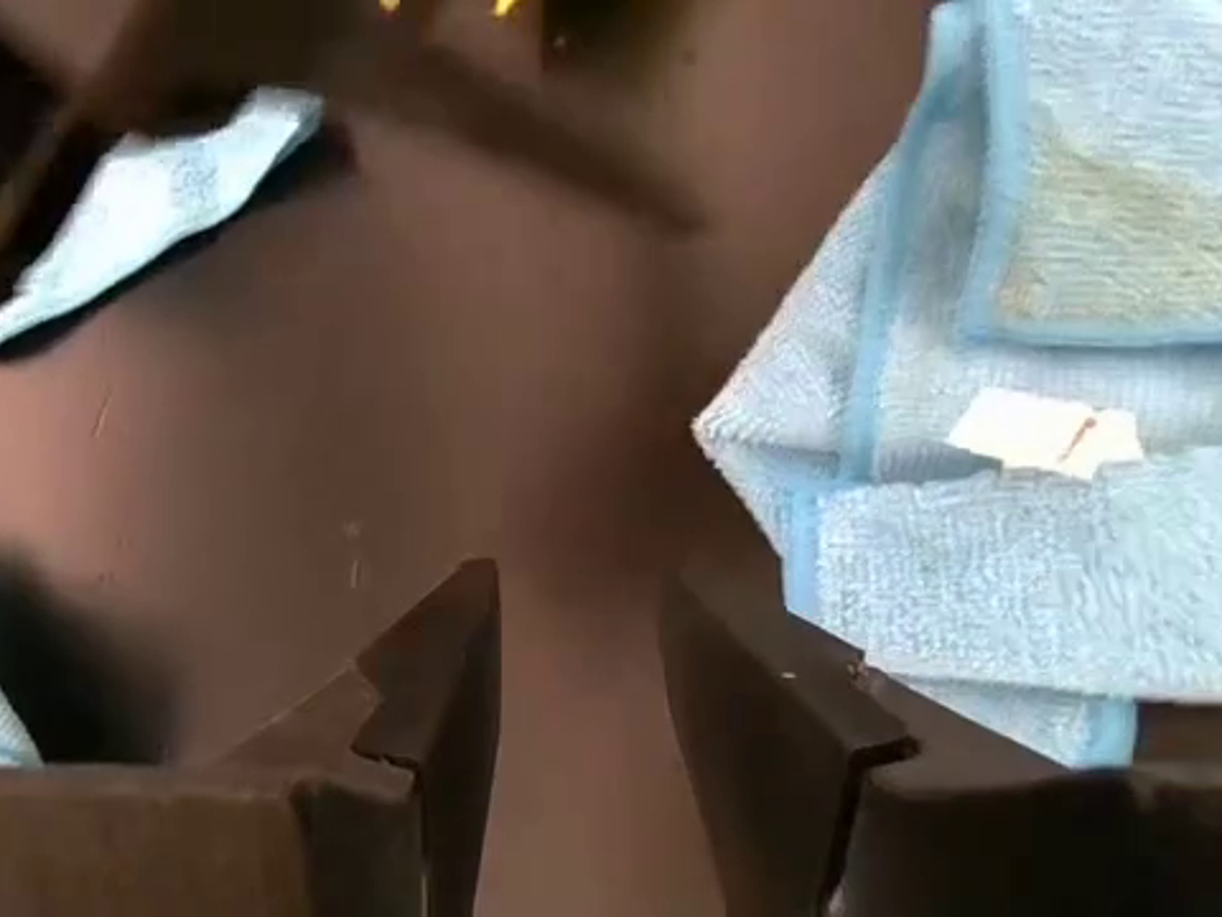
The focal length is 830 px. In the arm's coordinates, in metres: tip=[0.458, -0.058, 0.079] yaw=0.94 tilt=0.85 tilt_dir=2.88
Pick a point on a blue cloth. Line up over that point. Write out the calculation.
Blue cloth: pixel (171, 187)
Where the gripper would land: (697, 698)
Gap right in the picture ≈ -0.166 m
Gap up in the picture ≈ 0.186 m
Picture right, in the arm's axes = (cos(yaw), sin(yaw)) = (cos(0.94), sin(0.94)) = (0.590, 0.808)
Picture up, in the arm's axes = (-sin(yaw), cos(yaw)) = (-0.808, 0.590)
Move = gap right * picture right + gap up * picture up = -0.166 * (0.590, 0.808) + 0.186 * (-0.808, 0.590) = (-0.248, -0.024) m
New position = tip + move = (0.458, -0.058) + (-0.248, -0.024) = (0.210, -0.082) m
Length of the move = sqrt((-0.248)^2 + (-0.024)^2) = 0.249 m
Already lined up (within 0.02 m)? 0.249 >= 0.02, so no
